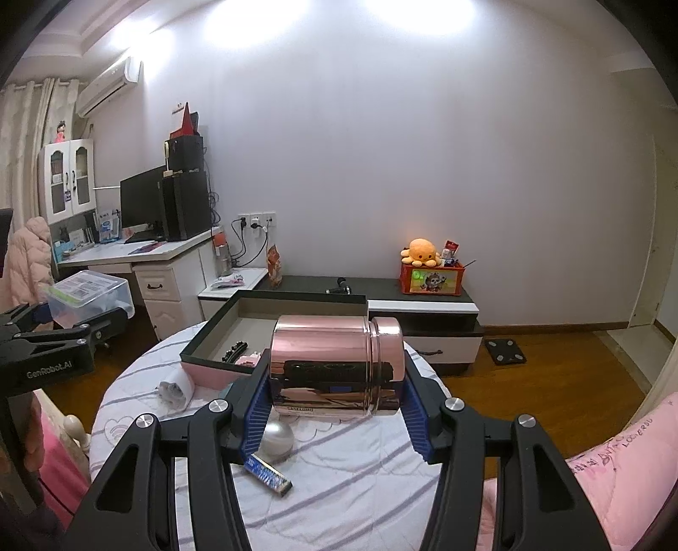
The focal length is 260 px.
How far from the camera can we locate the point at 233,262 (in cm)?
159.0

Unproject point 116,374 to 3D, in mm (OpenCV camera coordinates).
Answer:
(-1420, 553, 1198)

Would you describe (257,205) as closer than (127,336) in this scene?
Yes

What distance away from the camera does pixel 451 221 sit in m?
1.35

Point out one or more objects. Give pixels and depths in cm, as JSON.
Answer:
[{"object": "shiny pink metal canister", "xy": [335, 365], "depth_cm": 9.2}, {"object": "white roll", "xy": [176, 387], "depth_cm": 30.5}, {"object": "blue flat stick", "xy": [267, 468], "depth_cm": 22.9}, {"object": "open storage box", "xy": [271, 304], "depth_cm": 54.5}, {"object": "pearl ball", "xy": [277, 439], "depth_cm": 25.2}]

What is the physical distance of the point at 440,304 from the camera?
1.22 metres

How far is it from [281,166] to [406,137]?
708 mm

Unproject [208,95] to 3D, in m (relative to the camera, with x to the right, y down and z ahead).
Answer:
(-0.783, -1.214, 1.149)

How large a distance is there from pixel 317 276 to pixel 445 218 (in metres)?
0.83

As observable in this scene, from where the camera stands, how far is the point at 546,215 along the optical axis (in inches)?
47.93

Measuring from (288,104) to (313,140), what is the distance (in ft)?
0.89

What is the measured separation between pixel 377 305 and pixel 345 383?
45.30 inches

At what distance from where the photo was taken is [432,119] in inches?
44.15

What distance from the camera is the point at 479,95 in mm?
997

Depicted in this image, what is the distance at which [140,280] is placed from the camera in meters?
1.10

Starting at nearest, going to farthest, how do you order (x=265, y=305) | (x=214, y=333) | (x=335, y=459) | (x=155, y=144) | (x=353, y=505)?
(x=353, y=505) < (x=335, y=459) < (x=214, y=333) < (x=265, y=305) < (x=155, y=144)

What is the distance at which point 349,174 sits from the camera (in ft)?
4.32

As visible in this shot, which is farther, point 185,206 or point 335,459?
point 185,206
